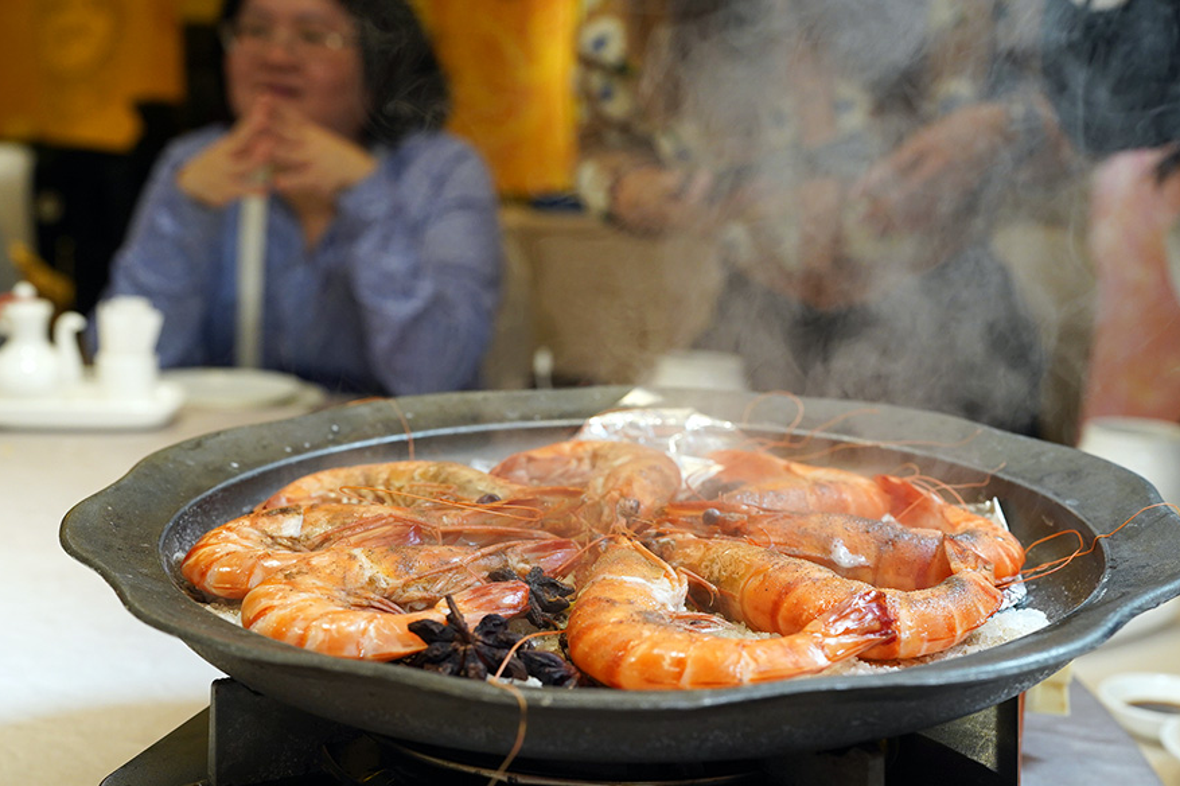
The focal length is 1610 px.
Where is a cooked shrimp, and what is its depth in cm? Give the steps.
Pixel: (824, 590)
Edges: (653, 548), (982, 622)
Size in the image = sqrt((982 - 653)^2 + (622 - 548)^2) = 337 px
Real size: about 12.9 cm
Depth = focal length * real size / size in the image = 1610 * 12.9 / 337 = 61.6 cm
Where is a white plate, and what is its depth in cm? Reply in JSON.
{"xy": [73, 409], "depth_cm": 125.2}
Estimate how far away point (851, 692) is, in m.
0.482
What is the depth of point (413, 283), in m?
1.705
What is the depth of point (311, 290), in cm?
177.0
